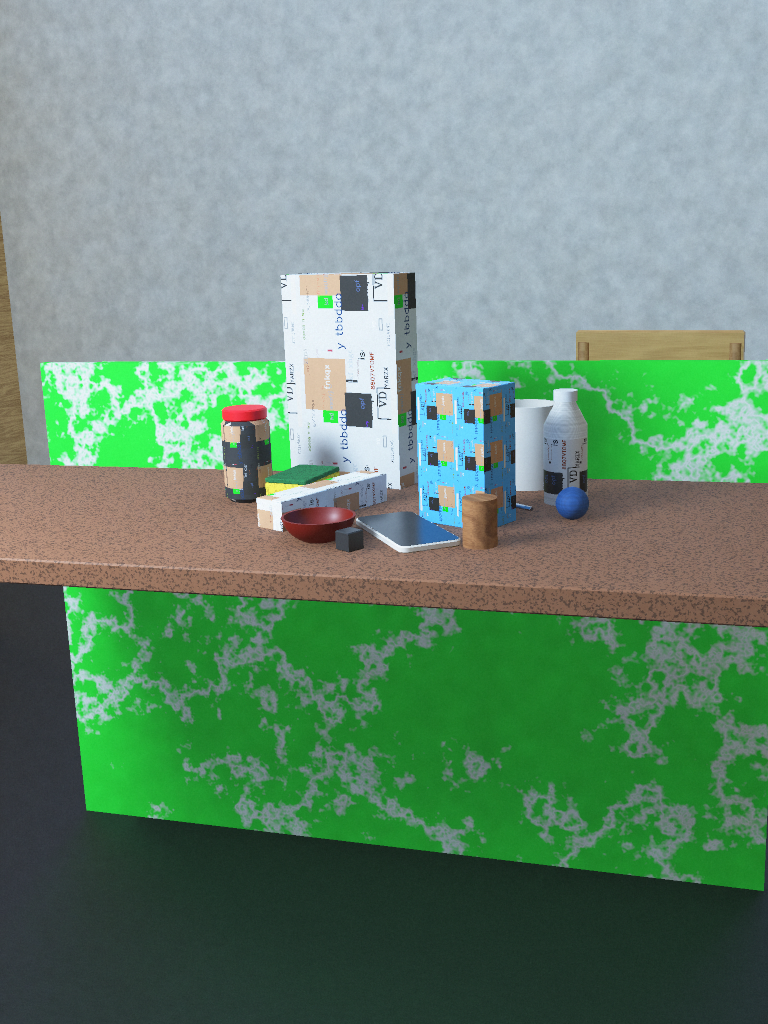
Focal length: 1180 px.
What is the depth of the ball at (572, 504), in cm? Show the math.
True size ~ 3.8 cm
Opposite edges: (572, 487), (572, 519)
Apparent size = 519 - 487 = 32 px
Depth = focal length * true size / apparent size = 1180 * 3.8 / 32 = 140.1 cm
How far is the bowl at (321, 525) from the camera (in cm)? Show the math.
True size ~ 7.6 cm
Opposite edges: (284, 525), (351, 525)
Apparent size = 351 - 284 = 67 px
Depth = focal length * true size / apparent size = 1180 * 7.6 / 67 = 133.9 cm
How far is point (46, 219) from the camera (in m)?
5.24
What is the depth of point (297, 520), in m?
1.39
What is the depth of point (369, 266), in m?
4.67
